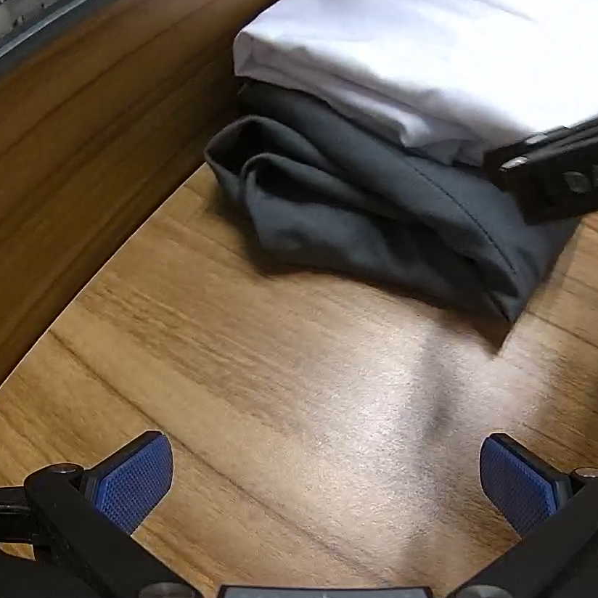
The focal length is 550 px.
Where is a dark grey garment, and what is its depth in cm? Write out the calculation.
Position in the image: (377, 208)
Opposite edges: (350, 277), (408, 149)
Size in the image = √((408 - 350)² + (277 - 149)²) = 141 px
Real size ≈ 7.8 cm
Depth = focal length × real size / size in the image = 550 × 7.8 / 141 = 30.4 cm
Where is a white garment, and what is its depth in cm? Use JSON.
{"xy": [443, 33], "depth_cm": 29.4}
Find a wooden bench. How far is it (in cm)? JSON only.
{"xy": [269, 347], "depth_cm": 28.0}
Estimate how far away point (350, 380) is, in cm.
27.2
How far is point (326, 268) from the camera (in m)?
0.302
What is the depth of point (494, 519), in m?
0.236
